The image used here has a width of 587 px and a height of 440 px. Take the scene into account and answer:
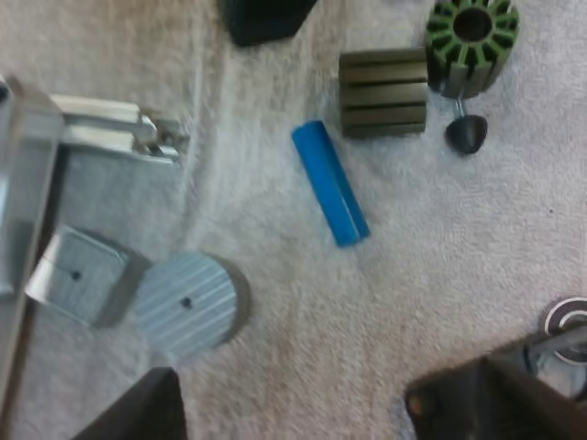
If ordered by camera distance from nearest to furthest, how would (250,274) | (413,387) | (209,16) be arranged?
(413,387), (250,274), (209,16)

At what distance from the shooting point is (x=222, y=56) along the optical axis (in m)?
0.307

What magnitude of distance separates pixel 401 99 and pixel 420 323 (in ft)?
0.353

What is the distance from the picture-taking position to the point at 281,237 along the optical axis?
290 millimetres

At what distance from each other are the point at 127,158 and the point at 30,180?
0.171 feet

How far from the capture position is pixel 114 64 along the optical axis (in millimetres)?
317

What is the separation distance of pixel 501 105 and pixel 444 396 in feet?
0.474

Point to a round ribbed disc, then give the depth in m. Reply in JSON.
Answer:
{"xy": [188, 303], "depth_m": 0.263}

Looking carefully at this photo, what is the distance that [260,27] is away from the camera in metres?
0.291

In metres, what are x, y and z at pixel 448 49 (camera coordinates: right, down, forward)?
(0.064, -0.080, 0.249)

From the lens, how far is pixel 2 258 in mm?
263

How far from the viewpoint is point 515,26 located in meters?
0.249

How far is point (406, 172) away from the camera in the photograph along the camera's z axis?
0.932 ft

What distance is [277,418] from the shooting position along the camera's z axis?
0.913ft

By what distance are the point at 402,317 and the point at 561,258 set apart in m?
0.080

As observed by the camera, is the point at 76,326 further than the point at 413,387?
Yes

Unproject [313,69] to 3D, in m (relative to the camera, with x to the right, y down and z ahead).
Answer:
(0.004, -0.086, 0.299)

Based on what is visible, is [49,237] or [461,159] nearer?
[461,159]
